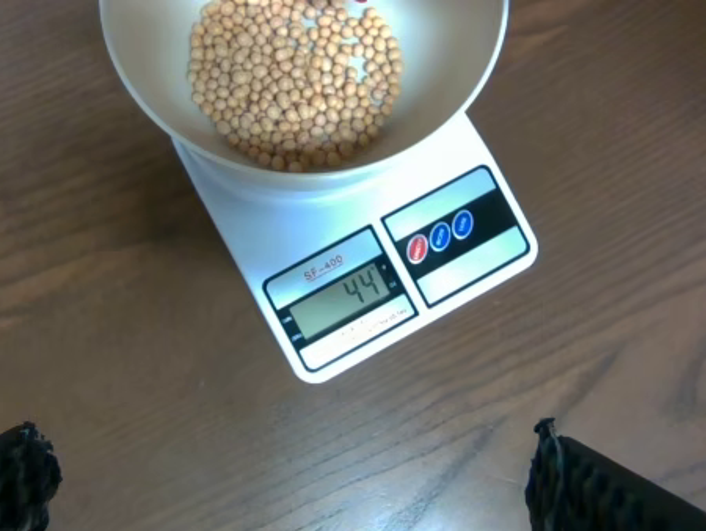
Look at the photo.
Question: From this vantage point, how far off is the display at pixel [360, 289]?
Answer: Approximately 0.272 meters

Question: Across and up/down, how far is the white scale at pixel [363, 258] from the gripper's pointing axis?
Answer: Right: 0.036 meters, then down: 0.036 meters

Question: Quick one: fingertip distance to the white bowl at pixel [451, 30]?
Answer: Approximately 0.219 meters

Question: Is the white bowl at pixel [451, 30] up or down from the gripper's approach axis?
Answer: Up

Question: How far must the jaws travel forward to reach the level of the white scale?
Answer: Approximately 0.181 meters

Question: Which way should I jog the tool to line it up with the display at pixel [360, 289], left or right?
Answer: Right

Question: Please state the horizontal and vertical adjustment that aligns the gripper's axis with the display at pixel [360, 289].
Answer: Right: 0.034 meters, then down: 0.050 meters

